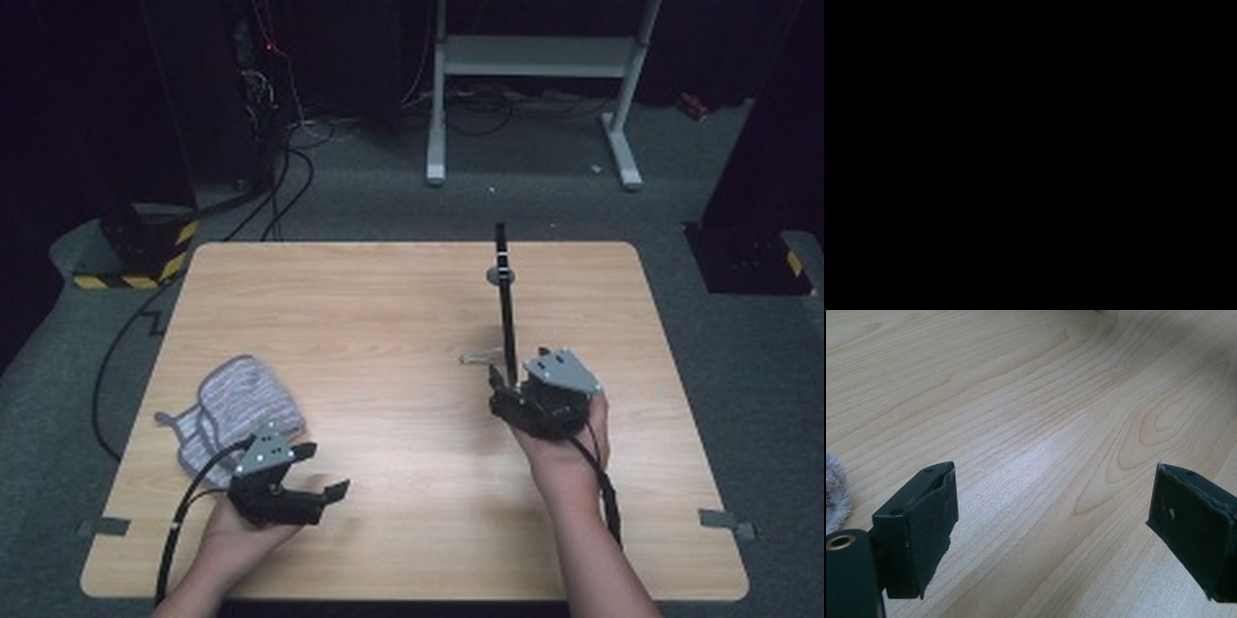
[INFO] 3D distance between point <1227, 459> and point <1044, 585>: 154 millimetres
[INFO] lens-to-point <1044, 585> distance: 120 millimetres
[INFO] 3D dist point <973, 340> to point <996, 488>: 149 millimetres
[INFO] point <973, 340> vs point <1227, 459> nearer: Point <1227, 459>
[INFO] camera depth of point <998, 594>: 115 millimetres
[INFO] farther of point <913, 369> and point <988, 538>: Point <913, 369>
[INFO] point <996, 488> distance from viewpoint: 147 millimetres
